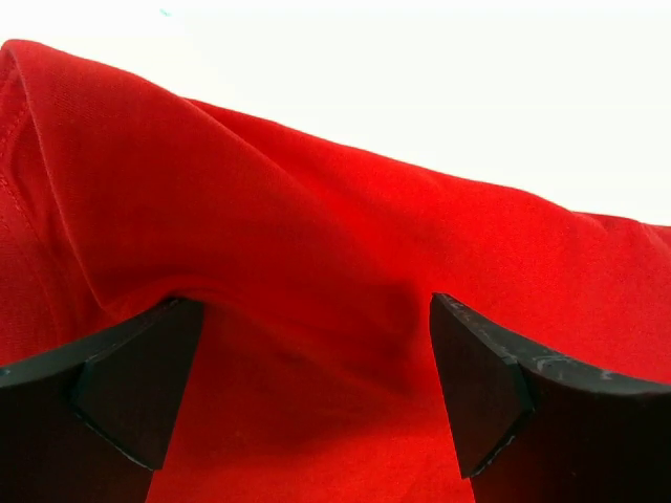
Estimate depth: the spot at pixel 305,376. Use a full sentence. From the viewpoint of this photo, the spot at pixel 305,376 is 15.0 cm away.
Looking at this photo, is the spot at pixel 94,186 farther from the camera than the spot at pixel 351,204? No
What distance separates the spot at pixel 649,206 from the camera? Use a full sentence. The distance between the lens and the spot at pixel 649,206 is 19.9 cm.
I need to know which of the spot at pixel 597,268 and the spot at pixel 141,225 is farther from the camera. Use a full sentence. Between the spot at pixel 597,268 and the spot at pixel 141,225, the one lying at greater depth is the spot at pixel 597,268.
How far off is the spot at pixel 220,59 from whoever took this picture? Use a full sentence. The distance between the camera and the spot at pixel 220,59 comes out to 13.7 cm.
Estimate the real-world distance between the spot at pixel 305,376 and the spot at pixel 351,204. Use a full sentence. From the spot at pixel 305,376 to the spot at pixel 351,204 it is 6.4 cm.
